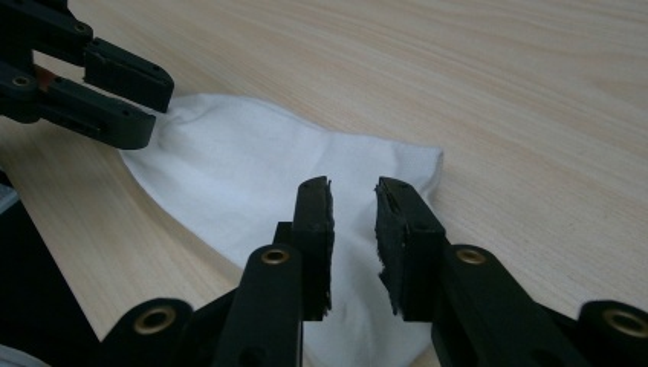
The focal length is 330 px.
[request] How far apart are the spot at (187, 51) and the sock at (252, 182) in real space, point to point? Measure in centimeters.
[reply] 14.0
[request] Is the sock at (252, 182) less than 40 centimeters out from the lens? Yes or no?
[reply] yes
[request] Work out how far the spot at (529, 63) is from the camera's viewpoint. Measure in centimeters.
[reply] 17.7
[request] Can you measure the spot at (529, 63) to the spot at (367, 158)? Measure in centimeters.
[reply] 10.5
[request] What's the as-the-crow-flies distance from the spot at (144, 231) to the spot at (561, 86)? Measure in centimeters.
[reply] 22.5
[request] Quick one: depth of the spot at (586, 259)? Measure in centimeters.
[reply] 12.5
